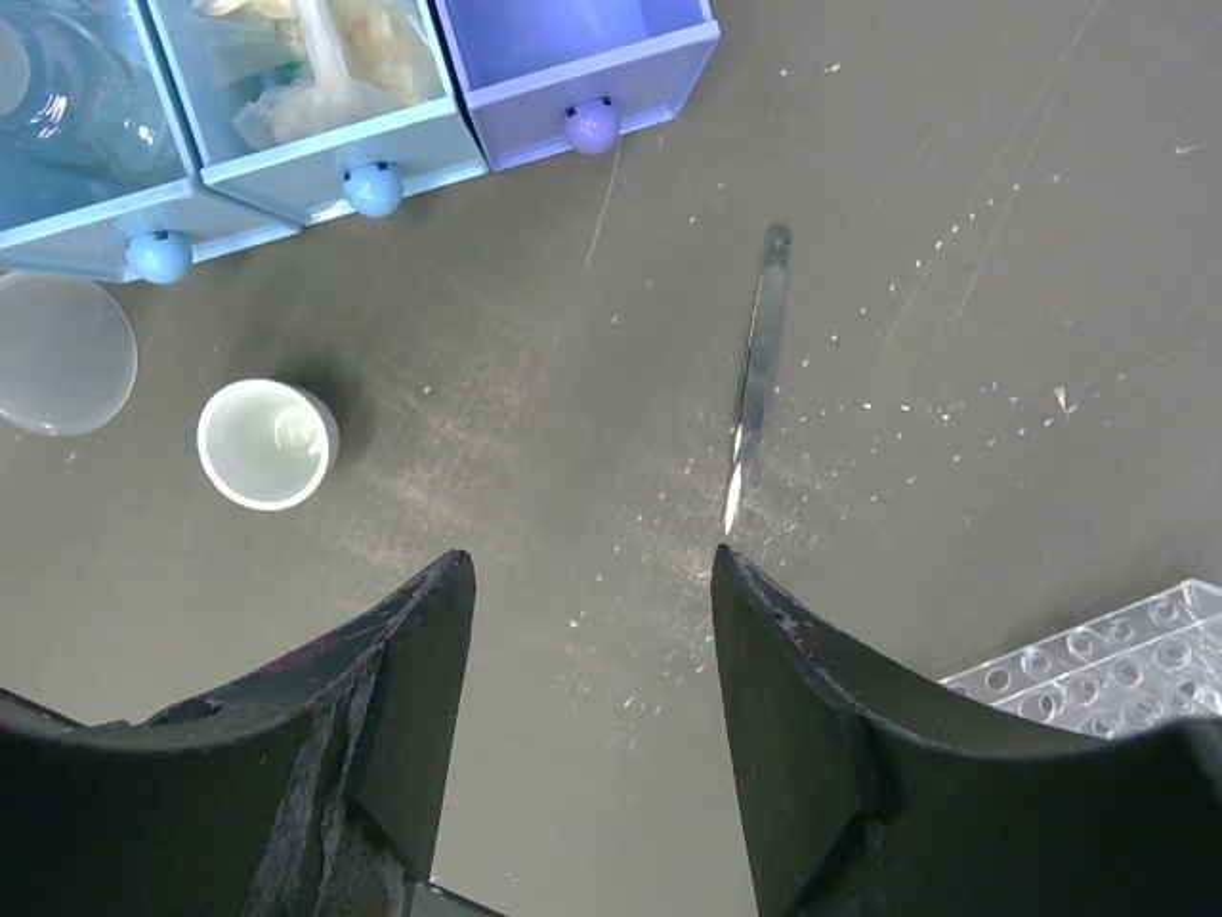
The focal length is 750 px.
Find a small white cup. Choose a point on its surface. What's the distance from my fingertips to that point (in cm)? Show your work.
Where the fingertips would meet: pixel (592, 566), depth ≈ 14.9 cm
Small white cup: pixel (270, 438), depth ≈ 28.8 cm
Forward = object depth - fingertip depth = 28.8 - 14.9 = 13.9 cm
Right of the fingertips ≈ -12.8 cm
Down from the fingertips ≈ -3.0 cm
Straight-line distance = √(forward² + right² + down²) = √(13.9² + (-12.8)² + (-3.0)²) = 19.1 cm
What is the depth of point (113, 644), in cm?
30.4
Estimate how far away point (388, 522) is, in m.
0.30
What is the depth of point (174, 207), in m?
0.22
